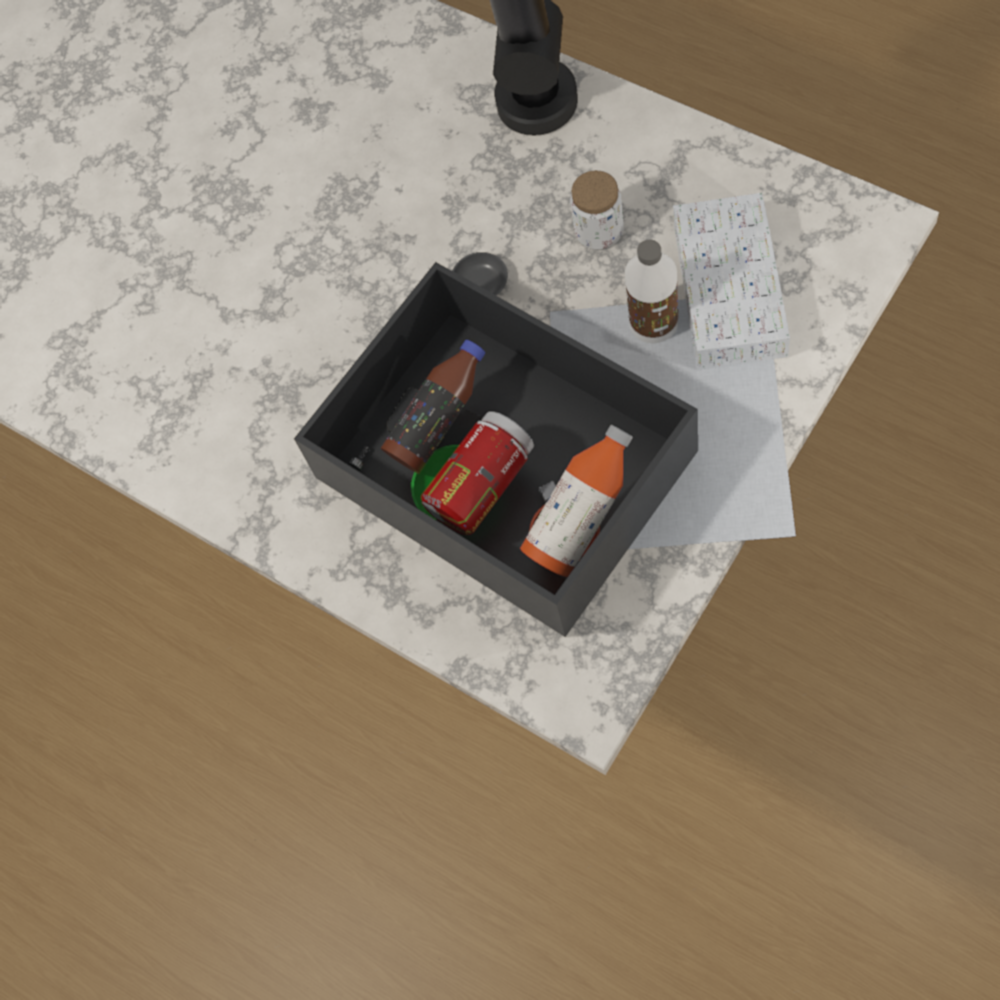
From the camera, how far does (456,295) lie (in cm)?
204.5

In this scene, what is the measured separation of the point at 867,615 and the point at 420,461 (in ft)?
3.906

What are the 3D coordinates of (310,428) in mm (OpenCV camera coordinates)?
(-236, -89, 1944)

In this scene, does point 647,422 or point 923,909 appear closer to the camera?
point 647,422

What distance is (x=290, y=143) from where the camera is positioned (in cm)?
226.9

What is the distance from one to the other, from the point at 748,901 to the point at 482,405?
43.37 inches

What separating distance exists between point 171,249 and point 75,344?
0.631 feet

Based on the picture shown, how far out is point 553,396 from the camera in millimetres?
2049

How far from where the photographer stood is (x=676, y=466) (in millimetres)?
1943

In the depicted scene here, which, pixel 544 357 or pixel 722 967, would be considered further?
pixel 722 967

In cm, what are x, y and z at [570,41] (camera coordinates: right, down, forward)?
(15.5, -100.7, 342.6)

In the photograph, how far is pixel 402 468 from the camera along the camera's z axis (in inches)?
80.08

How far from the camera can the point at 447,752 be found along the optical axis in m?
2.824

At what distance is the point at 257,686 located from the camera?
9.578 feet

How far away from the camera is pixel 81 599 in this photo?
3.035 meters

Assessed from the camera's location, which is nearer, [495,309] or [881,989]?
[495,309]

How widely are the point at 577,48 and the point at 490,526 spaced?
1767 mm
